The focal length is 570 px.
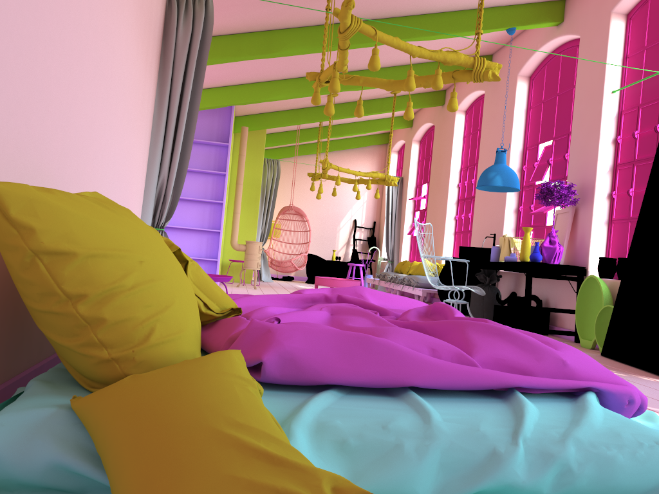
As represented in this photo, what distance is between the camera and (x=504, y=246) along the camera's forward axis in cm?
710

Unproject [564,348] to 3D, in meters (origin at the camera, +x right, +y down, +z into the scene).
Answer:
(0.90, 0.36, 2.19)

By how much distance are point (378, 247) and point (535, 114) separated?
24.6ft

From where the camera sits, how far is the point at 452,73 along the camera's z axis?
198 inches

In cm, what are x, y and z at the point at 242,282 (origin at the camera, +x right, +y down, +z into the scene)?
(-173, 58, 1142)

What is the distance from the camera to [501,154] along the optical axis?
275 inches

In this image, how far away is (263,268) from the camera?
1279 cm

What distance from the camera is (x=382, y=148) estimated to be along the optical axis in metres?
15.2

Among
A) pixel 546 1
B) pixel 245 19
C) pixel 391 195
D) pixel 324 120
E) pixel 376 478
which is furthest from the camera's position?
pixel 391 195

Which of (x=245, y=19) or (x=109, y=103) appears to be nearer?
(x=109, y=103)

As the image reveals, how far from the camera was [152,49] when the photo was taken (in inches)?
167

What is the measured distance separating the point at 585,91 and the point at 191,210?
602cm

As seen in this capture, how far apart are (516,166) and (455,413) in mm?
7088

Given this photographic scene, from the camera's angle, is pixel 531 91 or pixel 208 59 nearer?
pixel 208 59

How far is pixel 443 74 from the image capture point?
512 centimetres

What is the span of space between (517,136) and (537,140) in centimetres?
36

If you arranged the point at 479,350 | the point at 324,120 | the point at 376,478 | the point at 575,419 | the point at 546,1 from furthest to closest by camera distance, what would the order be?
1. the point at 324,120
2. the point at 546,1
3. the point at 479,350
4. the point at 575,419
5. the point at 376,478

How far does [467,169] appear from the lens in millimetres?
10201

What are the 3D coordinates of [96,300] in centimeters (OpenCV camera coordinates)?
(-61, 12, 151)

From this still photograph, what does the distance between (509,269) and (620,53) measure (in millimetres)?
2620

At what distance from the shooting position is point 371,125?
42.4 ft

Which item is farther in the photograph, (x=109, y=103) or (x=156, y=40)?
(x=156, y=40)

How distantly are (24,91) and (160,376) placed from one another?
1.18 m
